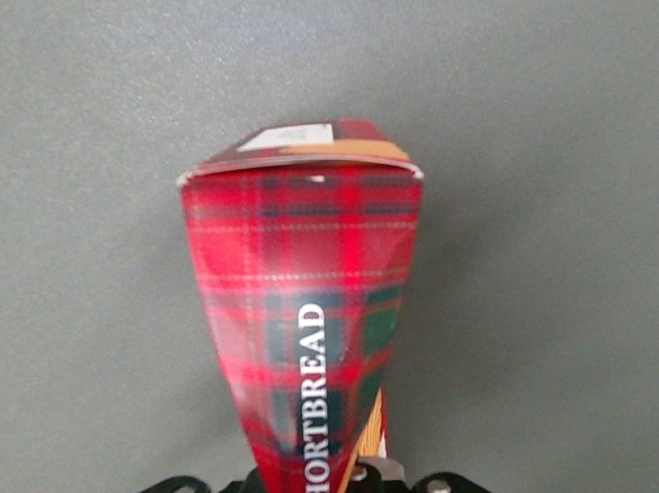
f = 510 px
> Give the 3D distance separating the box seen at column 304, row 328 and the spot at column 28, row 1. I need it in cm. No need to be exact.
16cm
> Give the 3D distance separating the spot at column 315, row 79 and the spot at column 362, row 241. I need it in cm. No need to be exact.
12cm
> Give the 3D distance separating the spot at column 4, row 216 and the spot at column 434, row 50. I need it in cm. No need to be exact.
17cm
